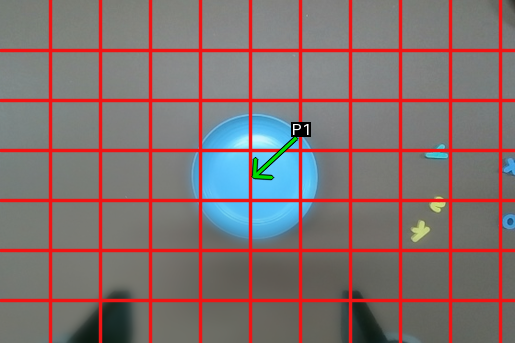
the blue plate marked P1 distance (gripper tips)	41.3 centimeters
